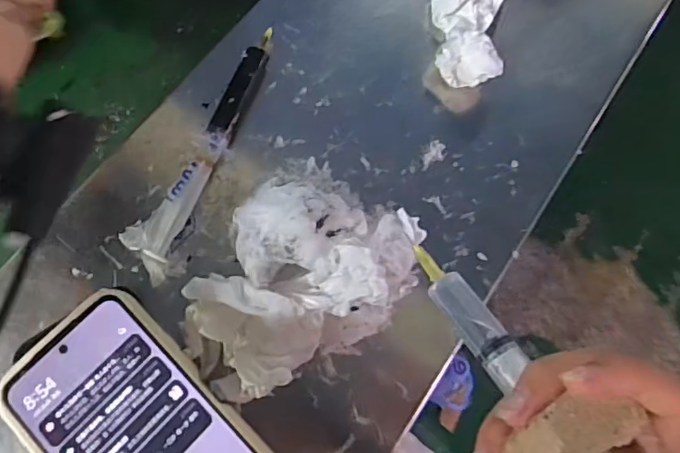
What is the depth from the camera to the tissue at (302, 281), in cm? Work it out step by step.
Opposite edges: (359, 201), (217, 395)
Actual size parallel to the image plane ≈ 13.2 cm
Apparent size = √((359 − 217)² + (395 − 201)²) = 240 px
Focal length ≈ 550 px
Distance = focal length × actual size ÷ apparent size = 550 × 13.2 ÷ 240 = 30.2 cm
